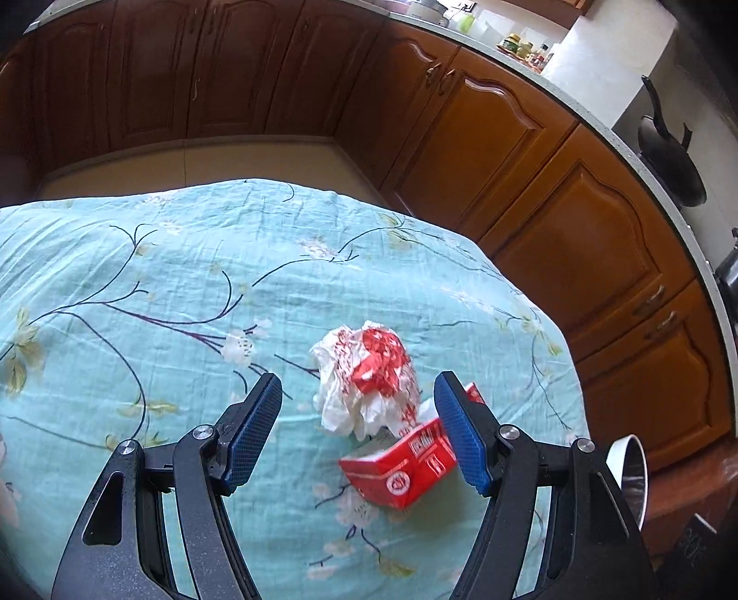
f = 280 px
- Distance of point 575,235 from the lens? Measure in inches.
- around 21.1 inches
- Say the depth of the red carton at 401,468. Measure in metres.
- around 0.119 metres
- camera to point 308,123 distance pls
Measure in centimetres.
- around 114.7 centimetres
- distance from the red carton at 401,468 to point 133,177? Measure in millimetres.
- around 1227 millimetres
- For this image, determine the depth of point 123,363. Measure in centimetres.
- around 13.0 centimetres
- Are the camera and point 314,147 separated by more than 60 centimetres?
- yes
